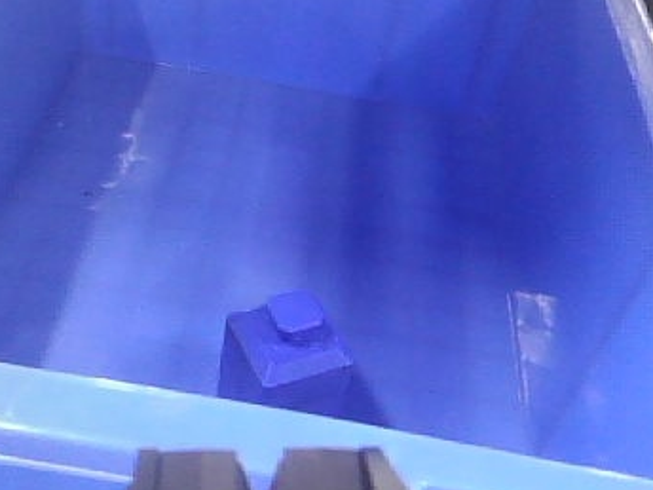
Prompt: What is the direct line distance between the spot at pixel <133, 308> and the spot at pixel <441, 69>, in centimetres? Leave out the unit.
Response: 30.7

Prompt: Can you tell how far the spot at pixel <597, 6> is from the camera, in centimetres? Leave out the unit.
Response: 51.8

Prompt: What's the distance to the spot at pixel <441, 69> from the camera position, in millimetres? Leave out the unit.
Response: 689

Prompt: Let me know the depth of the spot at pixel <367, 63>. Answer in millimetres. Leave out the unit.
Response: 689

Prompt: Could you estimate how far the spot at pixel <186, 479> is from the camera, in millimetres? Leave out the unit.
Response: 101

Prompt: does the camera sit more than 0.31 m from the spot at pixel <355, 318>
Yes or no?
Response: yes

